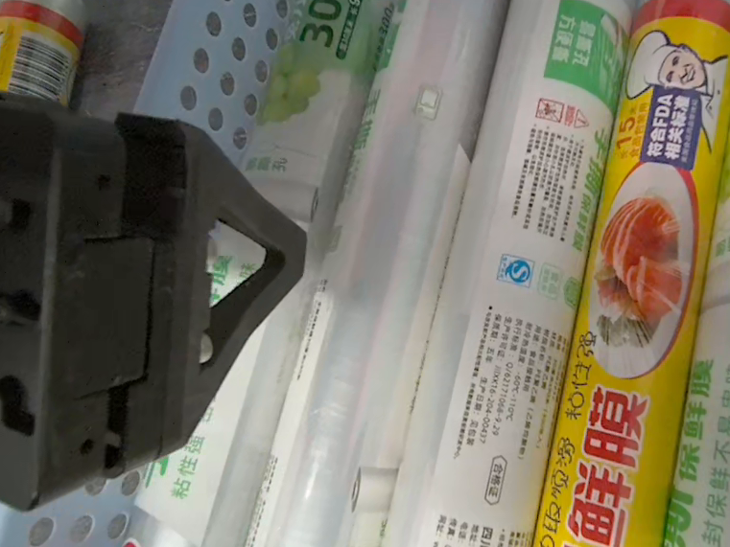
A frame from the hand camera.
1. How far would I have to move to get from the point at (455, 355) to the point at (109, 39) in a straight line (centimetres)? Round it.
Around 29 centimetres.
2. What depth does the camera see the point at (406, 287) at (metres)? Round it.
Maybe 0.23 metres.
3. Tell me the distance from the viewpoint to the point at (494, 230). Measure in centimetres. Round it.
Depth: 22 centimetres.
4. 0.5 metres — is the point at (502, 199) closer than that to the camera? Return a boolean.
true
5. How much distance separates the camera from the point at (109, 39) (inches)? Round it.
15 inches from the camera.
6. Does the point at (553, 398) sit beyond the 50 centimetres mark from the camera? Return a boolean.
false
